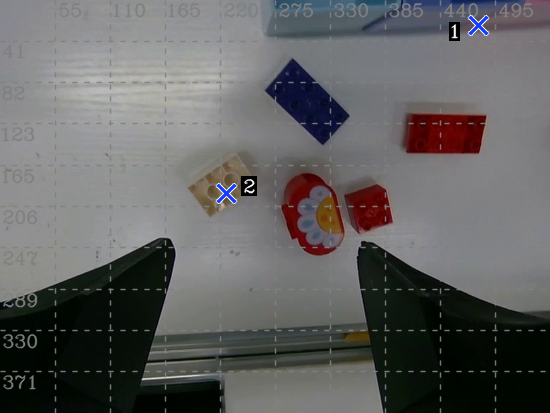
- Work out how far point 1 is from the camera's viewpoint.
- Point 1 appears at a camera distance of 26.4 centimetres.
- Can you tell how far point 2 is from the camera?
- In this image, the depth of point 2 is roughly 26.3 centimetres.
